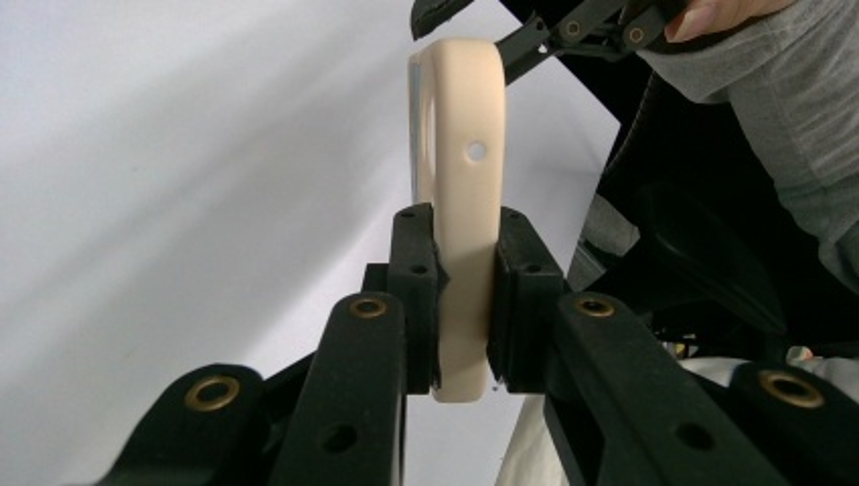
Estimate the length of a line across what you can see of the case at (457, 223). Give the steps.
True span: about 7.9 cm
Edge pixels: (457, 39), (457, 401)
Span in pixels = 401 - 39 = 362 px
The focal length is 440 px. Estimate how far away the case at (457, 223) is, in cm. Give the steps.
Depth = focal length * true span / span in pixels = 440 * 7.9 / 362 = 9.6 cm
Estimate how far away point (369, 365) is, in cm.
6.2
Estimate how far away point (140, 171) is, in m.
0.21
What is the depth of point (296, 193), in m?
0.25
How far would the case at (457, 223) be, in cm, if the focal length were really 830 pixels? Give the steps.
Depth = focal length * true span / span in pixels = 830 * 7.9 / 362 = 18.1 cm
